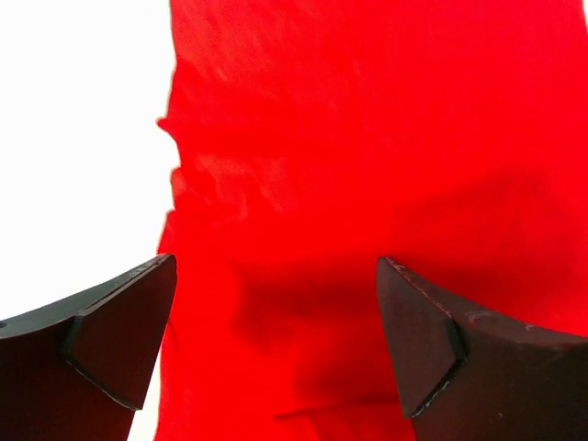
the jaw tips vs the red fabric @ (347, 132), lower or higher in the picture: lower
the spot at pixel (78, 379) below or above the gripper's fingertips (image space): below
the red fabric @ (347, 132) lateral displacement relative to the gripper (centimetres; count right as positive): 3.2
